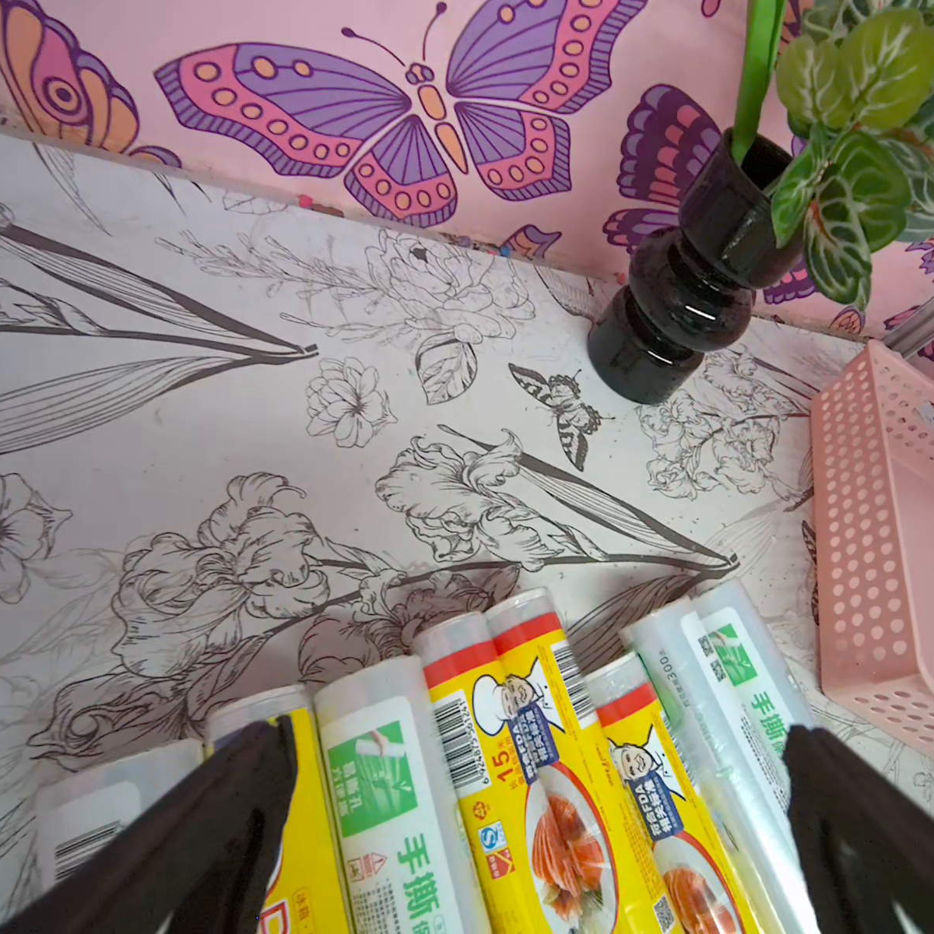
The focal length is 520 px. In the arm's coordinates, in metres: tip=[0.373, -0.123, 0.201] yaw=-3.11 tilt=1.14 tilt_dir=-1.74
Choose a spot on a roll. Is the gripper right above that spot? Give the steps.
Roll: pixel (412, 880)
Going straight down, the gripper lands at: (388, 814)
Offset right in the picture ≈ 0.012 m
Offset up in the picture ≈ -0.019 m
Picture right, in the arm's axes = (cos(yaw), sin(yaw)) = (cos(-3.11), sin(-3.11)) = (-1.000, -0.032)
Picture up, in the arm's axes = (-sin(yaw), cos(yaw)) = (0.032, -1.000)
Move = offset right × picture right + offset up × picture up = 0.012 × (-1.000, -0.032) + (-0.019) × (0.032, -1.000) = (-0.013, 0.019) m
Goal = tip + move = (0.373, -0.123) + (-0.013, 0.019) = (0.360, -0.104) m
Distance to move = √((-0.013)² + 0.019²) = 0.023 m
Lined up (within 0.02 m)? 0.023 ≥ 0.02, so no
